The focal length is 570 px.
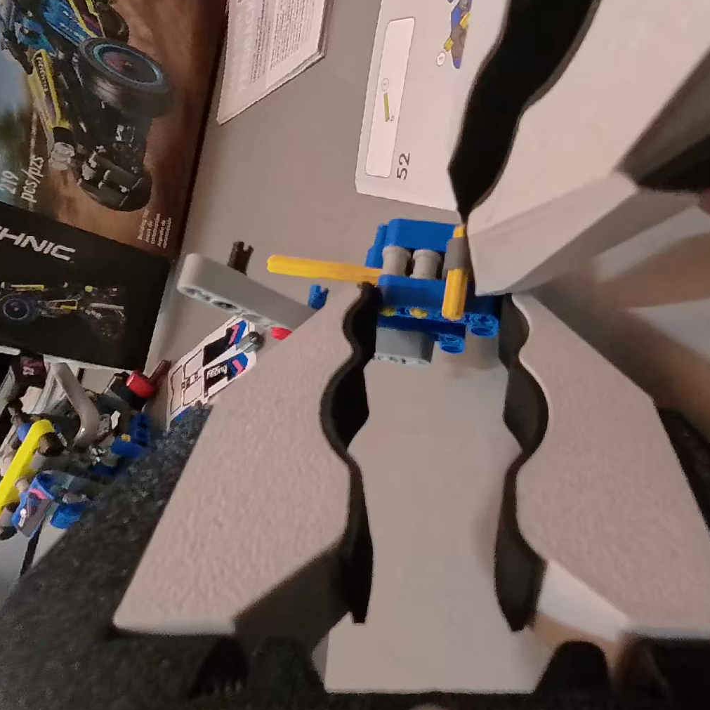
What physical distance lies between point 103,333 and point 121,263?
0.04 m

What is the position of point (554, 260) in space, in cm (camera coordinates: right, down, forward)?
(3.5, -1.6, 9.4)

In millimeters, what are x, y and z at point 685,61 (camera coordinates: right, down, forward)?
(34, -30, 53)

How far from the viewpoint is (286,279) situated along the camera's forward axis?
25.8 cm

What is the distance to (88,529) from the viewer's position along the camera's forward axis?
0.08 meters

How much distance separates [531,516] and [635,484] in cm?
1.7

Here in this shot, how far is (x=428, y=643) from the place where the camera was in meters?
0.16

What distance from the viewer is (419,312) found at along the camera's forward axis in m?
0.14

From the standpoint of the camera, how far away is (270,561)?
2.83 inches

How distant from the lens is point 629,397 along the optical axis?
3.59 inches

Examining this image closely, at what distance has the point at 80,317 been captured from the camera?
1.075ft

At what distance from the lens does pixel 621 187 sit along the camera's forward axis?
0.215 feet

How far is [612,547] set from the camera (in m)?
0.07

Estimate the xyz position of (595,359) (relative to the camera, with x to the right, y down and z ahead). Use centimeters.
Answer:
(4.6, 0.1, 10.1)
